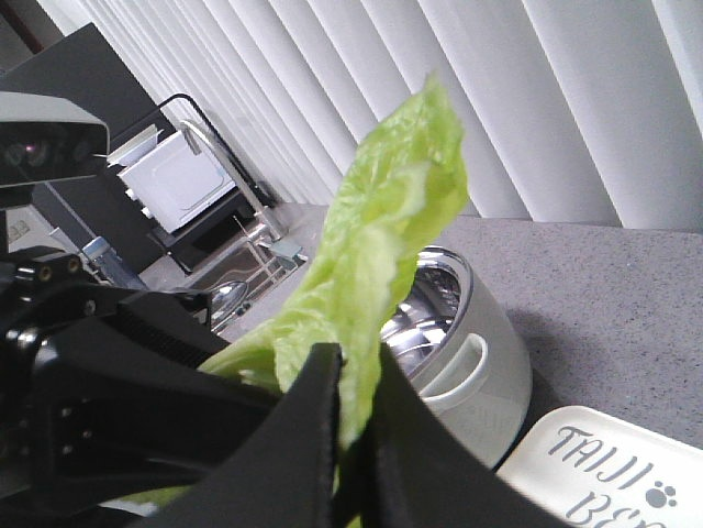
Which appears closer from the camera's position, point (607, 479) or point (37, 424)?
point (37, 424)

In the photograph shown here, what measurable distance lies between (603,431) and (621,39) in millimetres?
356

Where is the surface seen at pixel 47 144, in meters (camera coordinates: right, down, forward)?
(-0.108, -0.036, 0.196)

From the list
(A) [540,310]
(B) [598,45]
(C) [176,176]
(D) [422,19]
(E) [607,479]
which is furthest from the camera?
(C) [176,176]

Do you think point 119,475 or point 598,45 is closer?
point 119,475

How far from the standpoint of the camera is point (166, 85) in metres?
1.932

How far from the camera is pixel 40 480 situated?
0.157 metres

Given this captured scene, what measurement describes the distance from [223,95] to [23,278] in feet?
4.635

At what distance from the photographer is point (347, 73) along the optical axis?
0.917 meters

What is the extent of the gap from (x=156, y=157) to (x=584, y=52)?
1868mm

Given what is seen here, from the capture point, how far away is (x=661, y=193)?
1.920ft

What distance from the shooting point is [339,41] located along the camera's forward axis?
85.9cm

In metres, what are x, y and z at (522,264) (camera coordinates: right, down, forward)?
(0.219, 0.025, 0.701)

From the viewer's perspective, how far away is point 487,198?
2.740 feet

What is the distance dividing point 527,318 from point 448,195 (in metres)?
0.534

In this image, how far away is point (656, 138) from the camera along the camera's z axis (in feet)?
1.816

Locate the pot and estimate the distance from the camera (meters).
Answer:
(467, 352), 0.417 meters

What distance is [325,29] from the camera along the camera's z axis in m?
0.867
